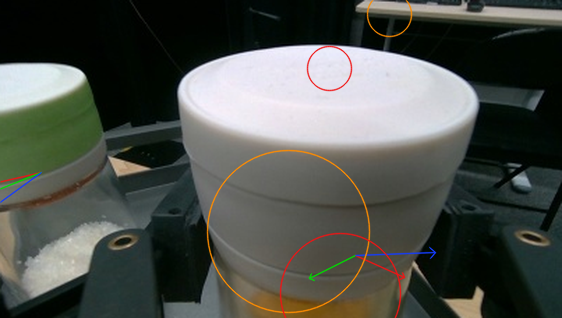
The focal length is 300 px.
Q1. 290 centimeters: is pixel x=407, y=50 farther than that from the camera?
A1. no

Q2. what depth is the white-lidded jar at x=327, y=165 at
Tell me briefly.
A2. Depth: 4.5 centimeters.

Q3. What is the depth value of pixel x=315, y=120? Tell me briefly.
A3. Somewhere near 4.9 centimeters.

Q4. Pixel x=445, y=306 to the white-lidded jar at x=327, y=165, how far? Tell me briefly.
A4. Just about 24.3 centimeters.

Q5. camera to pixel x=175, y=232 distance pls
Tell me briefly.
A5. The depth is 6.9 centimeters.

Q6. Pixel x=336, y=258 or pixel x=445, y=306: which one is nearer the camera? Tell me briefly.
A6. Pixel x=336, y=258 is nearer.

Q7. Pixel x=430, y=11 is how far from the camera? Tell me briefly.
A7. Estimated at 125.3 centimeters.

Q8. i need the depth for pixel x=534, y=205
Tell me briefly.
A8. I'd say 134.2 centimeters.

